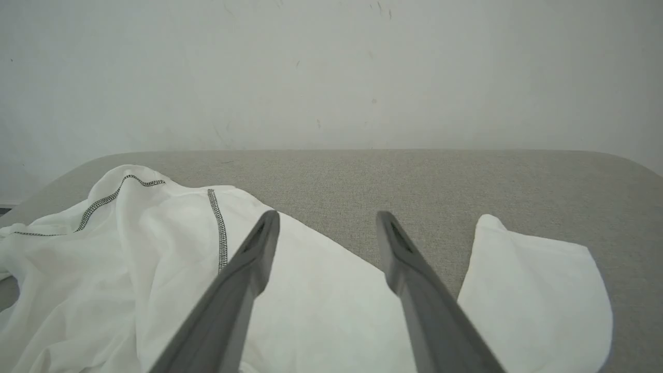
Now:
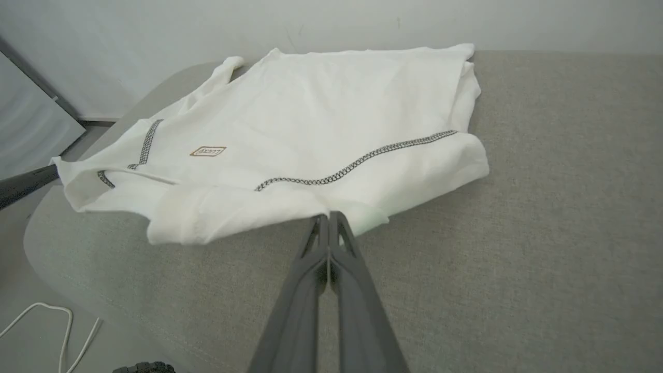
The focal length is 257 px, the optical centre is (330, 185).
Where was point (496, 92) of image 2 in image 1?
[404, 187]
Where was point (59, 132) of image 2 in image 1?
out of view
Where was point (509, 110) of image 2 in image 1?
[415, 205]
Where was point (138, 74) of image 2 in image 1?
[44, 160]
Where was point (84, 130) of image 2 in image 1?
out of view
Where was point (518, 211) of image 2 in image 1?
hidden
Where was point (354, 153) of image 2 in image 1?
hidden
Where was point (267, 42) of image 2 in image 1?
[194, 134]
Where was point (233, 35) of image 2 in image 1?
[158, 127]
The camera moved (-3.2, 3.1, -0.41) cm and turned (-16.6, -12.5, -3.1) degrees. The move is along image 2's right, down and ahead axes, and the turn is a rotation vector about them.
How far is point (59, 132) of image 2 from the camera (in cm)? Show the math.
Match in image 1: out of view, so can't triangulate
Depth ≈ 117.1 cm
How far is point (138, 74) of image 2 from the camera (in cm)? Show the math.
Match in image 1: (44, 160)
Lens distortion: too large to triangulate
Depth ≈ 93.4 cm
